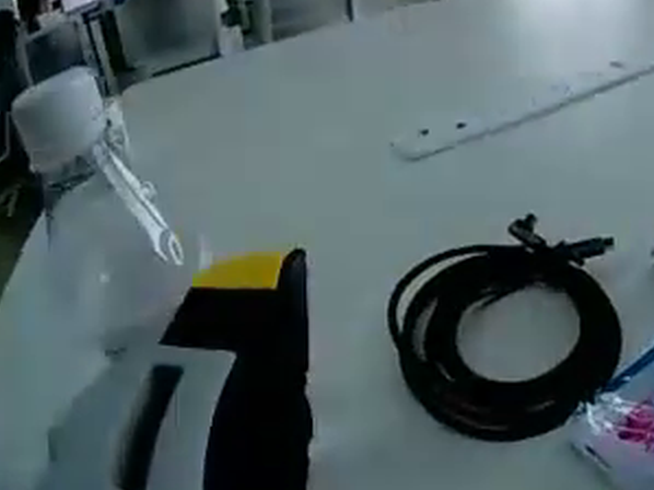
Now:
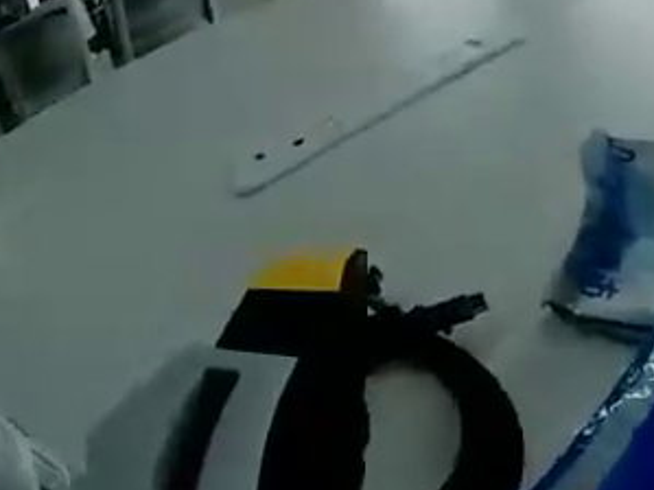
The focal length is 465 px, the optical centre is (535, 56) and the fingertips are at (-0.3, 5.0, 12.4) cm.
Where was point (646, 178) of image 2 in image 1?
out of view
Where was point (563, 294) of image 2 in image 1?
out of view
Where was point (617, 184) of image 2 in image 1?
out of view
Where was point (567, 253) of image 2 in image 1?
out of view
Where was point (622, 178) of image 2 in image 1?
out of view
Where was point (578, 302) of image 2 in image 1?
out of view
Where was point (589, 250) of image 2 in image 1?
out of view
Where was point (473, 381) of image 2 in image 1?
[593, 299]
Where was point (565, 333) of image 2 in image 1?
out of view
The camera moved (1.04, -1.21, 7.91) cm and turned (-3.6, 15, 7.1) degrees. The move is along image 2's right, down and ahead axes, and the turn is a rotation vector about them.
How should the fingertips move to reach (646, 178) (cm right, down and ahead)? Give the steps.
In image 1: out of view, so can't triangulate
Depth by eye: about 22.2 cm
Right of the camera: about 5.5 cm
Down from the camera: about 6.1 cm
From the fingertips = (right, down, depth) - fingertips = (5.5, 6.1, 22.2) - (-0.3, 5.0, 12.4) = (5.8, 1.1, 9.8) cm
Would closing now pinch that exact spot? no
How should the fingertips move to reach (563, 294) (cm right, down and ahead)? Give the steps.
In image 1: out of view, so can't triangulate
Depth by eye: about 16.5 cm
Right of the camera: about 1.1 cm
Down from the camera: about 9.3 cm
From the fingertips = (right, down, depth) - fingertips = (1.1, 9.3, 16.5) - (-0.3, 5.0, 12.4) = (1.4, 4.3, 4.1) cm
Would closing now pinch that exact spot? no
